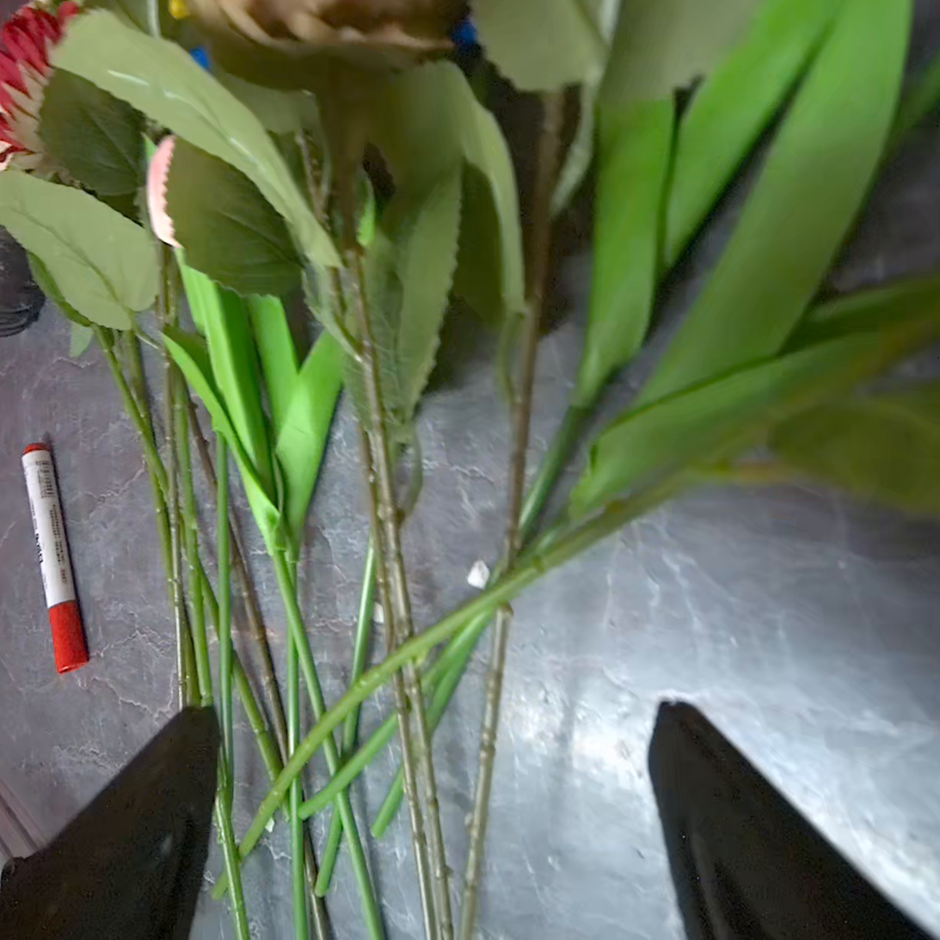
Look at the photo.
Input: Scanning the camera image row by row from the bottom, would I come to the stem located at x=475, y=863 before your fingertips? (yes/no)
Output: Yes.
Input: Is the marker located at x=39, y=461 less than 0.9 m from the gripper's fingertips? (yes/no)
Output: Yes.
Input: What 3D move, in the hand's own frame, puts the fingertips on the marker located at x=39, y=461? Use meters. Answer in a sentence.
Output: It's 0.266 m left, 0.115 m down and 0.273 m forward in the gripper's frame.
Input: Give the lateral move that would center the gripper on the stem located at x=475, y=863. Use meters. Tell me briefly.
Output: Close to 0.014 m right.
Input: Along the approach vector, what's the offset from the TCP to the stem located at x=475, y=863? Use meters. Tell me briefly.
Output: Looks like 0.043 m.
